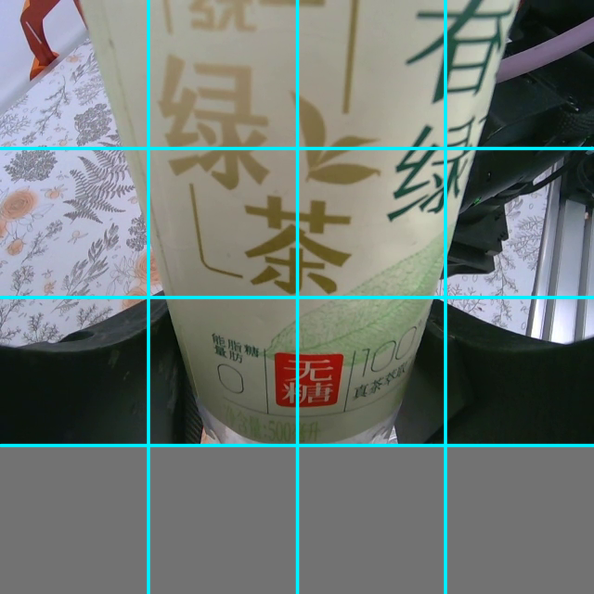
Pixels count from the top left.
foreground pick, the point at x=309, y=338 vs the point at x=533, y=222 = point at x=309, y=338
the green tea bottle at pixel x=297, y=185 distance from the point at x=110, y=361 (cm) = 4.6
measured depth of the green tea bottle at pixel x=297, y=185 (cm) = 5.4
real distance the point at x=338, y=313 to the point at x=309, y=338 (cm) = 0.8
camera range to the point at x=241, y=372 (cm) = 7.8
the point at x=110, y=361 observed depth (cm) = 6.4
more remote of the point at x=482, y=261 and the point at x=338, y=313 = point at x=482, y=261
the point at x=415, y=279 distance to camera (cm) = 6.9
